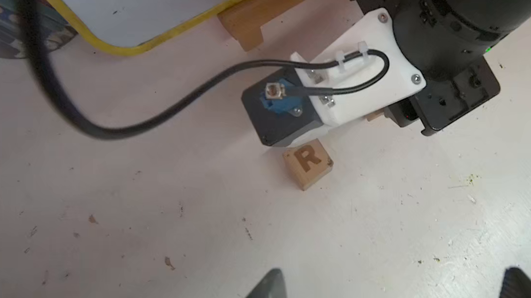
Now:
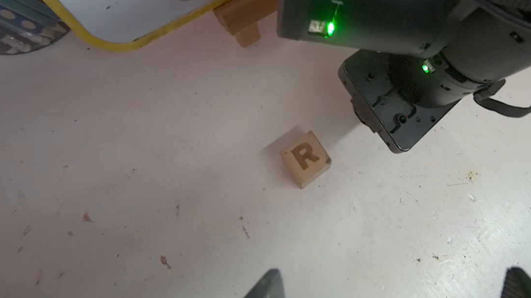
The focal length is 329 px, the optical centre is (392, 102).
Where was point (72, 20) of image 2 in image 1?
[80, 24]
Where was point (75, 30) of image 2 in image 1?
[82, 34]
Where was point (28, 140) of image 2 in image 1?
[35, 142]
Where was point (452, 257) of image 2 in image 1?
[453, 259]
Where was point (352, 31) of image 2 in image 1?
moved
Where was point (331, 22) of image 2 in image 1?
moved
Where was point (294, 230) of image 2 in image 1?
[296, 231]
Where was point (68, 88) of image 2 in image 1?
[75, 92]
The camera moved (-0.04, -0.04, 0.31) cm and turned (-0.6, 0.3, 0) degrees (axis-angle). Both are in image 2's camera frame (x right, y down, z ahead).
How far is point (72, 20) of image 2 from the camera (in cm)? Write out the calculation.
In image 1: (80, 24)
Lens distortion: small
Without the rotation = (80, 24) rotated by (0.6, -0.3, 0) degrees = (76, 20)
Disparity in x = 76 - 72 = 4 px, too small to triangulate
Depth by eye ≈ 20.2 cm
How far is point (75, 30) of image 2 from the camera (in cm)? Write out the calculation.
In image 1: (82, 34)
Lens distortion: small
Without the rotation = (82, 34) rotated by (0.6, -0.3, 0) degrees = (78, 30)
Disparity in x = 78 - 75 = 3 px, too small to triangulate
Depth by eye ≈ 20.5 cm
